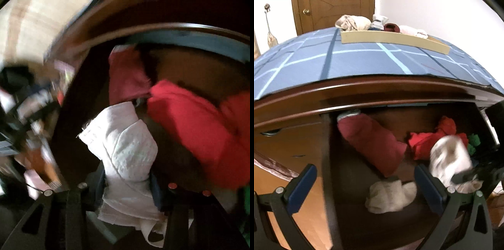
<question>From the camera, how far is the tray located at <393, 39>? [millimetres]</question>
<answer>The depth at the tray located at <393, 39> is 221 millimetres.</answer>
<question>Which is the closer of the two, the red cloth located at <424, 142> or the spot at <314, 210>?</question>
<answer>For the red cloth located at <424, 142> versus the spot at <314, 210>, closer to the camera is the red cloth located at <424, 142>.</answer>
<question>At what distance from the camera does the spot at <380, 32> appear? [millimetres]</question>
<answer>The depth of the spot at <380, 32> is 202 millimetres.</answer>
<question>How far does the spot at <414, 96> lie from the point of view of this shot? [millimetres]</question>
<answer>The distance from the camera to the spot at <414, 96> is 161 millimetres.</answer>
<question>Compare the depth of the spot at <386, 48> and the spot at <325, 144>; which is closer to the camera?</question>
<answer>Between the spot at <386, 48> and the spot at <325, 144>, the one closer to the camera is the spot at <325, 144>.</answer>
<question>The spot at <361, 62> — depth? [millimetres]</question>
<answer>The spot at <361, 62> appears at a camera distance of 147 millimetres.</answer>
